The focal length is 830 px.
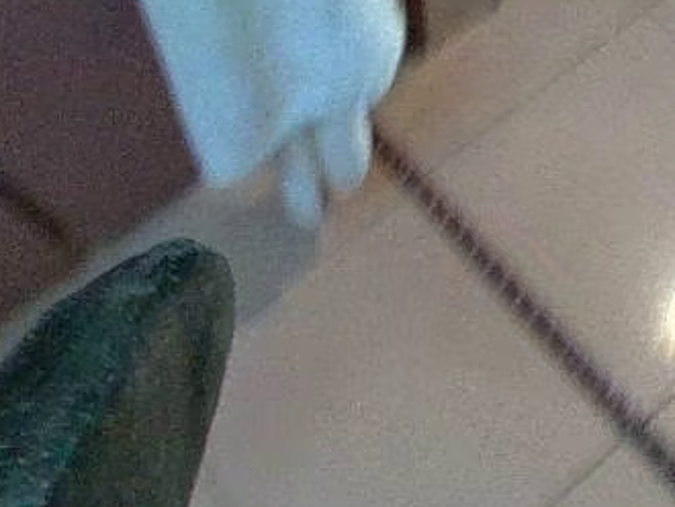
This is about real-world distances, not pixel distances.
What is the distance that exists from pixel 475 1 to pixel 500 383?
1.303 feet

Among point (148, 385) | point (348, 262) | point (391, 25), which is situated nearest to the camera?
point (148, 385)

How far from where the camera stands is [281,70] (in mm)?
487

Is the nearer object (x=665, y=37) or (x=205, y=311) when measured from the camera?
(x=205, y=311)

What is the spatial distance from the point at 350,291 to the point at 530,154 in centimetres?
22.0

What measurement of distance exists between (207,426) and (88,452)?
0.03 metres

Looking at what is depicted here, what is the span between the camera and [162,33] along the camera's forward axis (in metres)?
0.46

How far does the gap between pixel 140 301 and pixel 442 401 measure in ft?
2.10

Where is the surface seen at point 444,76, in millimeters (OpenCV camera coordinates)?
(110, -181, 826)

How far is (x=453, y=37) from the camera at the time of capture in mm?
837

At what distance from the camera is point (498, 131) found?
31.35 inches

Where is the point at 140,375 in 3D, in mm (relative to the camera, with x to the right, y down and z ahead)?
(-17, 10, 73)

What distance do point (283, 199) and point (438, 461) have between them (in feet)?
0.96

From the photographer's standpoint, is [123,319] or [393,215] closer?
[123,319]

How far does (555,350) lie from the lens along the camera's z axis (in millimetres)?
702

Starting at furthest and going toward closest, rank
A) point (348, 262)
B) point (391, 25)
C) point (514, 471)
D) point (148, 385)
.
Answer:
point (348, 262), point (514, 471), point (391, 25), point (148, 385)

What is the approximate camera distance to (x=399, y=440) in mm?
696

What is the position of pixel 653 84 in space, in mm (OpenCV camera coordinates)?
(313, -168, 777)

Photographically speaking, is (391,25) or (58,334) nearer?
(58,334)

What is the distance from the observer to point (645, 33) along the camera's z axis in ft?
2.60

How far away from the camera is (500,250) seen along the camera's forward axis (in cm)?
74.8

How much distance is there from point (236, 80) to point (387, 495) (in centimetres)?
37.0

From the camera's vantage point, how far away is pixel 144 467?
0.248 feet
